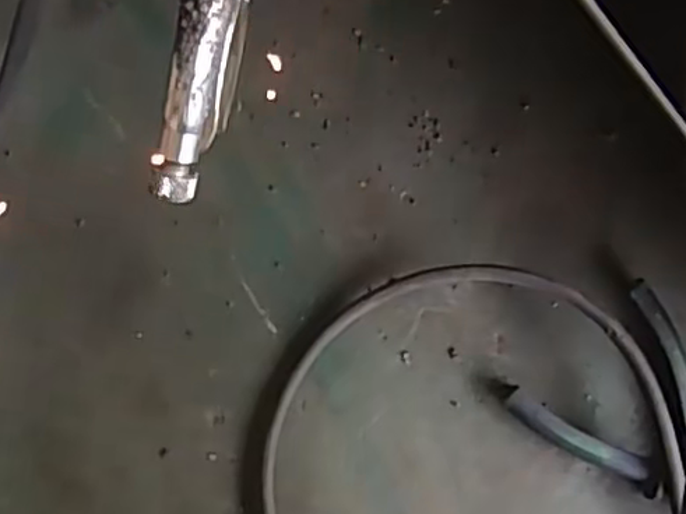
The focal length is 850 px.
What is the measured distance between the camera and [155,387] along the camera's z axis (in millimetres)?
535

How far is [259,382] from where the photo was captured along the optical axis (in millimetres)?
533

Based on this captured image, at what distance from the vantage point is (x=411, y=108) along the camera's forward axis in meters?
0.56

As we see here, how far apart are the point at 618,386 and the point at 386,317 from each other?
0.15 meters

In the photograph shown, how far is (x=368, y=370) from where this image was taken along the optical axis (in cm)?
53.6

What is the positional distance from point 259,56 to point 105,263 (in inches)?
6.61

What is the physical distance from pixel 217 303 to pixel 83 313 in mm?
86

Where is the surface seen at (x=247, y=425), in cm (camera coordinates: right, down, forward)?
(-6.0, 10.6, 53.1)

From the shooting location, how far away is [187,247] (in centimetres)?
54.3

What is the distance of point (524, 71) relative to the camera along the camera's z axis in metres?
0.57

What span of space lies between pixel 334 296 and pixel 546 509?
0.19 meters

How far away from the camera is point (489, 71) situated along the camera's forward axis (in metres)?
0.57

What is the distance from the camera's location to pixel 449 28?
1.870 ft

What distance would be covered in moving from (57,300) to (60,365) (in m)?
0.04

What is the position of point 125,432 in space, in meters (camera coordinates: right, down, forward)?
(-0.137, 0.110, 0.529)

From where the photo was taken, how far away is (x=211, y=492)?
525 millimetres

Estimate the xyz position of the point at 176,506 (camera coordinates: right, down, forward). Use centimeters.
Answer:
(-10.3, 15.5, 52.3)

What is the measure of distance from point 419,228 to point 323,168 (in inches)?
2.89
